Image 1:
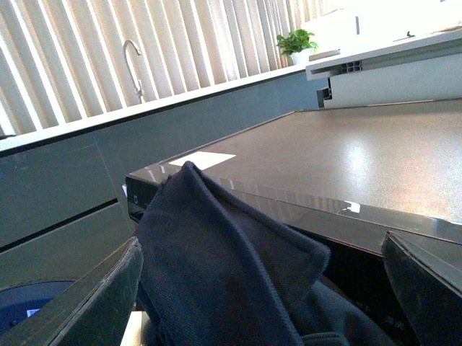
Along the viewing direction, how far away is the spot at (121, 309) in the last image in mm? 85
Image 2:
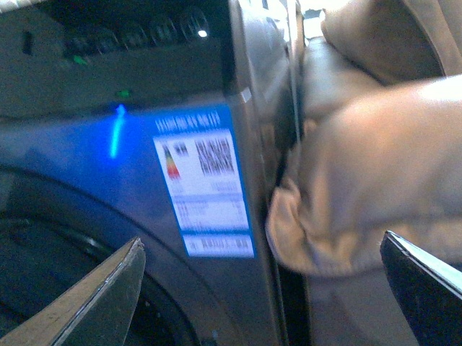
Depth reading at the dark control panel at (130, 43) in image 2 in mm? 229
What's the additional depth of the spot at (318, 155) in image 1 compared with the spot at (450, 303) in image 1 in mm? 342
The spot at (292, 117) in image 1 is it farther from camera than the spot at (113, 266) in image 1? Yes.
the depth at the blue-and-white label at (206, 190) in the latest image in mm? 234
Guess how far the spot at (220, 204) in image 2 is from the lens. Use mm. 237
